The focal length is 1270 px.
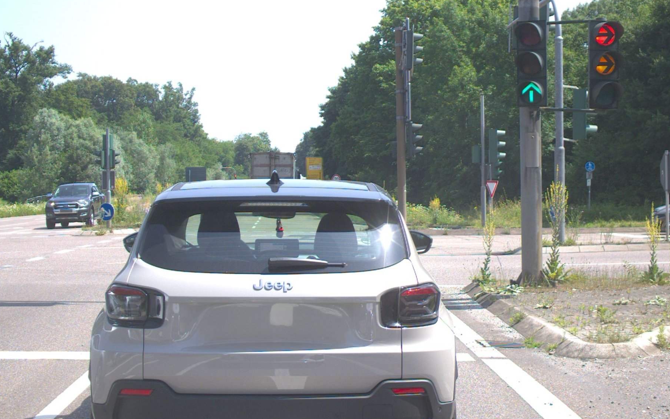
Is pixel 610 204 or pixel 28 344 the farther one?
pixel 610 204

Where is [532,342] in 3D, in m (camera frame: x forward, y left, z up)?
(12.56, -1.95, -1.30)

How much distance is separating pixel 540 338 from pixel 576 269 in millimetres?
9719

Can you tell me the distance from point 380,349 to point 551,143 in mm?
59406

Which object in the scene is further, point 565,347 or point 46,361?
point 565,347

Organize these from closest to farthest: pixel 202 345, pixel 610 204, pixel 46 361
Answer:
pixel 202 345 → pixel 46 361 → pixel 610 204

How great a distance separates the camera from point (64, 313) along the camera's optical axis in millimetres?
15087

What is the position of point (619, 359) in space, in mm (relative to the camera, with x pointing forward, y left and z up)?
(10877, -2432, -1273)

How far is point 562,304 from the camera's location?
14.3 metres

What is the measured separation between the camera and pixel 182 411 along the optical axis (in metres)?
5.52

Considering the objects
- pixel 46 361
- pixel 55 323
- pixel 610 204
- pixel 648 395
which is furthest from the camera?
pixel 610 204

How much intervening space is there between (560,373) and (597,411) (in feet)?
5.64

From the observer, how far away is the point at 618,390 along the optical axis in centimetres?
955

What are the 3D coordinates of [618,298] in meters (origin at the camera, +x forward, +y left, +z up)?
(15.40, -3.43, -1.07)

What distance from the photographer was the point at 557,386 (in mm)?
9719

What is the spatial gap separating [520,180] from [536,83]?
203 inches

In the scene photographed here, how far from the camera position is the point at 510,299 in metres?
15.7

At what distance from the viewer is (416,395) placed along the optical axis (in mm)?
5613

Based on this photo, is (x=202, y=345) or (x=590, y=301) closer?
(x=202, y=345)

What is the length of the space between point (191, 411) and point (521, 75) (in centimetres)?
5930

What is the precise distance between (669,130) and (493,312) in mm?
41741

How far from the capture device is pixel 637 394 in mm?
9325

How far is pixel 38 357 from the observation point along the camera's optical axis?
11056mm
